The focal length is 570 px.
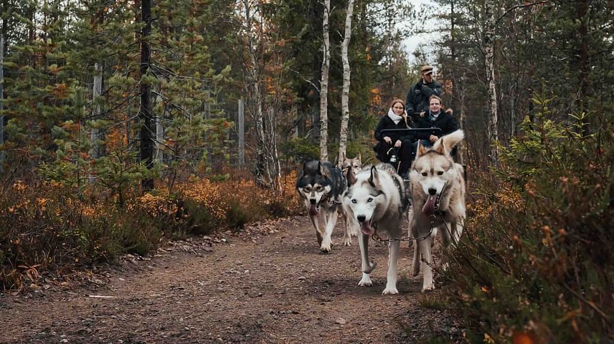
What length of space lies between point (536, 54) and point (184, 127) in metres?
11.6

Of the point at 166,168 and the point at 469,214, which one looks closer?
the point at 469,214

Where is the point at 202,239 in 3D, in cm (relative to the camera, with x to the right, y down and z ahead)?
(-187, 120, 1019)

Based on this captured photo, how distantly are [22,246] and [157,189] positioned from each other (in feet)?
14.3

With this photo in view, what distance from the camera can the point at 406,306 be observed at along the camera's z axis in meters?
5.23

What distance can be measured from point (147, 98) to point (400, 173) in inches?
196

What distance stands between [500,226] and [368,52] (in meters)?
18.5

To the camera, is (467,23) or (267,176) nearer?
(267,176)

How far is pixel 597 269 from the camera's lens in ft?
8.52

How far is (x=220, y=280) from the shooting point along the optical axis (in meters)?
7.14

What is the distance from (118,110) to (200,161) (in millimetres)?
1942

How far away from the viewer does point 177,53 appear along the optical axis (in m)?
11.4

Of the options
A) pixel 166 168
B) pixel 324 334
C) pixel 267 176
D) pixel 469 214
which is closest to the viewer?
pixel 324 334

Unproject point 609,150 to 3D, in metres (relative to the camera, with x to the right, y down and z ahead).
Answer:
(1.75, -0.13, 3.30)

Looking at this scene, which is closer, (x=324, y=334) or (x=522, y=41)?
(x=324, y=334)

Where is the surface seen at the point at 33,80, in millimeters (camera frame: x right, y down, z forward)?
(-7861, -2643, 16391)

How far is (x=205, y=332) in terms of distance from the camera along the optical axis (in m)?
4.67

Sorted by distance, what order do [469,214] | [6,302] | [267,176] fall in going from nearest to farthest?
[6,302] < [469,214] < [267,176]

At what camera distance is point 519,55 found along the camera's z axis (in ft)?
52.9

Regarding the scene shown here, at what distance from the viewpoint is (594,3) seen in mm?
14531

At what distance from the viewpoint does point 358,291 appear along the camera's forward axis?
6117 millimetres

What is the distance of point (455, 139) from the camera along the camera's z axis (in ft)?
20.9

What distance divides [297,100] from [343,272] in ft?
43.1
